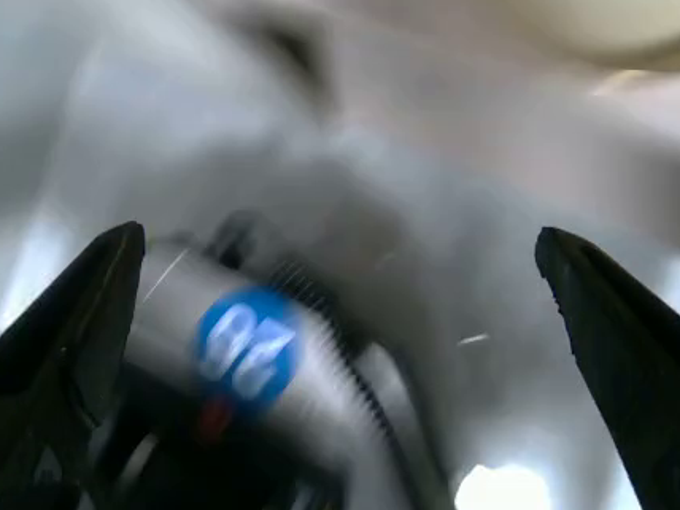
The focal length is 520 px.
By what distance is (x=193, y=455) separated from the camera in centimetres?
52.1

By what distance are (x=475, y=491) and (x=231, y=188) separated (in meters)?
0.496

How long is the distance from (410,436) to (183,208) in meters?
0.459

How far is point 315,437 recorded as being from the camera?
1.480 feet

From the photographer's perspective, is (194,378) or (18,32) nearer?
(194,378)

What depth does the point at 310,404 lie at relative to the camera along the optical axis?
45.0cm

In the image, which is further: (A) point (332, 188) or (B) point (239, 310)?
(A) point (332, 188)

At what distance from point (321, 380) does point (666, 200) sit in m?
0.358

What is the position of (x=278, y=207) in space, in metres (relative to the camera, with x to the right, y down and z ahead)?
(-0.082, -0.063, 0.690)

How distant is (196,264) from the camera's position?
1.587ft

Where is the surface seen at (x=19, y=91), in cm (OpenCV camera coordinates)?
(-44.6, -22.8, 69.6)

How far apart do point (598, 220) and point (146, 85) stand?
0.615m

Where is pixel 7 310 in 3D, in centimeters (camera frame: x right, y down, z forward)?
(-54.9, 9.2, 82.4)

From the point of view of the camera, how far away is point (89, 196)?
0.771 metres

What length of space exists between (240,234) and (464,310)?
287mm

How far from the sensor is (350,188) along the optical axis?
0.663 meters

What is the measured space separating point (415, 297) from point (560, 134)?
0.822ft

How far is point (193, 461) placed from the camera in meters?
0.528

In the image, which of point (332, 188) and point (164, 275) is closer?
point (164, 275)

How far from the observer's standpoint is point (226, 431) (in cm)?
47.3

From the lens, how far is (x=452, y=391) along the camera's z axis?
2.109 ft
